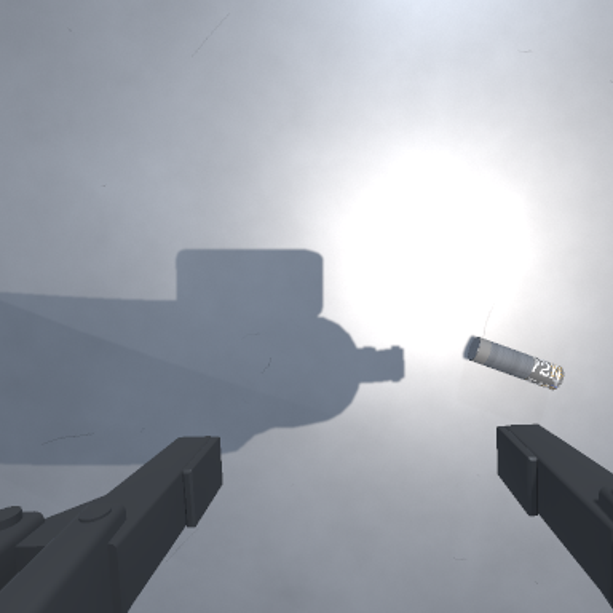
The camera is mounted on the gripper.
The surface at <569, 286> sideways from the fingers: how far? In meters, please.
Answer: The off-center distance of the surface at <569, 286> from the gripper centerline is 0.12 m to the right.
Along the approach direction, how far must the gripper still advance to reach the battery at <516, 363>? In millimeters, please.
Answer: Depth-wise, along the approach, the battery at <516, 363> lies in front of the fingers by 108 mm.
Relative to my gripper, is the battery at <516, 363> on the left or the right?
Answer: With the gripper as reference, the battery at <516, 363> sits to the right.
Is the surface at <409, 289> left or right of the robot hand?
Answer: The lateral correction needed for the surface at <409, 289> is to the right.
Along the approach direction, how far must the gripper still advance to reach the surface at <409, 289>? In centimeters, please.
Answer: For the fingertips to be even with the surface at <409, 289>, the arm must advance 12 cm.
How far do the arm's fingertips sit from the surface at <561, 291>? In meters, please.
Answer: The surface at <561, 291> is located 0.17 m from the end effector's fingertips.
